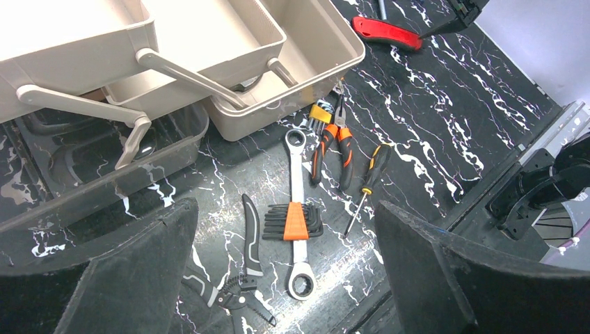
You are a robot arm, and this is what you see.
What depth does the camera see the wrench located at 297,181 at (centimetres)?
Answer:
41.8 centimetres or so.
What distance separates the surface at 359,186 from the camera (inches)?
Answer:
It's about 17.6 inches away.
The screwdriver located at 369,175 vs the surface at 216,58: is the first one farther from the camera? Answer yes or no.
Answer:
Yes
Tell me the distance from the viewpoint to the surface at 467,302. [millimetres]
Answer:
Roughly 73 millimetres.
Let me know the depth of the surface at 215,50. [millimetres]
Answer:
It's 312 millimetres away.
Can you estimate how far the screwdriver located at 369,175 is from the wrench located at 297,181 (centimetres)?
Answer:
Estimated: 11.0 centimetres.
